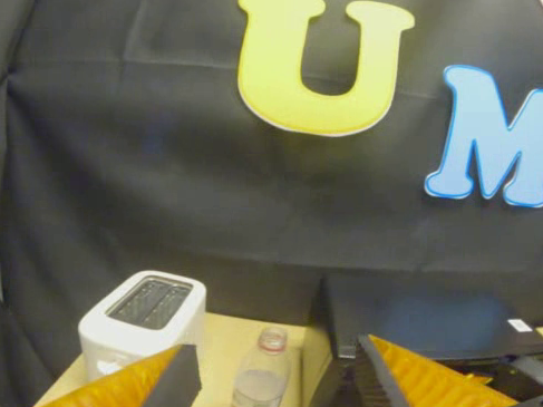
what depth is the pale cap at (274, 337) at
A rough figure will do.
37 cm
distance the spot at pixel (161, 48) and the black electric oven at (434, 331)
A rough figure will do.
73 cm
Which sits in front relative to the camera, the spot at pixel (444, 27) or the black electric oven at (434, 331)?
the black electric oven at (434, 331)
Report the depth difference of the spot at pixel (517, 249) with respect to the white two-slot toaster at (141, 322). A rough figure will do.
27 cm
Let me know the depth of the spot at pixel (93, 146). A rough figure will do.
67 cm
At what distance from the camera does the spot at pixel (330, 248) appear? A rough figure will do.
71 cm
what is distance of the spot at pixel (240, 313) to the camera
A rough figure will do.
76 cm
